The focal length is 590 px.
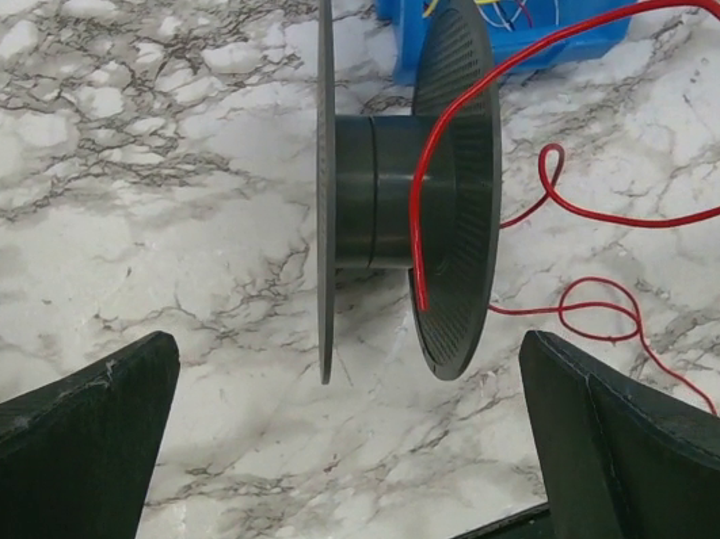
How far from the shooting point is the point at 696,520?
69 mm

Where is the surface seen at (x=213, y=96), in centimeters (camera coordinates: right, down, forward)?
(-10.1, -12.0, 41.1)

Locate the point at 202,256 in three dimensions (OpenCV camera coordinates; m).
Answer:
(-0.107, -0.009, 0.403)

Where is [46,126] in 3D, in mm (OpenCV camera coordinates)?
(-211, -96, 400)

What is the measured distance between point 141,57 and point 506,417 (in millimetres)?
358

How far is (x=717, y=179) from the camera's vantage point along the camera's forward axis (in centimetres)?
43.9

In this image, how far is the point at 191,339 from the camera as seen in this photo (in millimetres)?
399

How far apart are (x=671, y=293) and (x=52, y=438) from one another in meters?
0.441

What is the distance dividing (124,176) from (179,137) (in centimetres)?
4.6

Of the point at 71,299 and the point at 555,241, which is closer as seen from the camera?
the point at 71,299

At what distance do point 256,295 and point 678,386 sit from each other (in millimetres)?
315

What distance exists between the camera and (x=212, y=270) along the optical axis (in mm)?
403

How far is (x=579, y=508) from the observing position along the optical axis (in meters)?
0.108

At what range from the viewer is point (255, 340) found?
40.2cm

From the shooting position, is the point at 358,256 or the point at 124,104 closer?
the point at 358,256

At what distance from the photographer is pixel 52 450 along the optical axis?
91mm

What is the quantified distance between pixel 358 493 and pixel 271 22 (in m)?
0.335

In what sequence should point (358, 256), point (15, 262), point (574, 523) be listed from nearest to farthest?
point (574, 523), point (358, 256), point (15, 262)

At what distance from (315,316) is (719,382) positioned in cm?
30.6

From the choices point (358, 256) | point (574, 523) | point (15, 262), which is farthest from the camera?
point (15, 262)

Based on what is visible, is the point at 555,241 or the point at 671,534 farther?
the point at 555,241

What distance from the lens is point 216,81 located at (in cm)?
41.2

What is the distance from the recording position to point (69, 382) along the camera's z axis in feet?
0.354
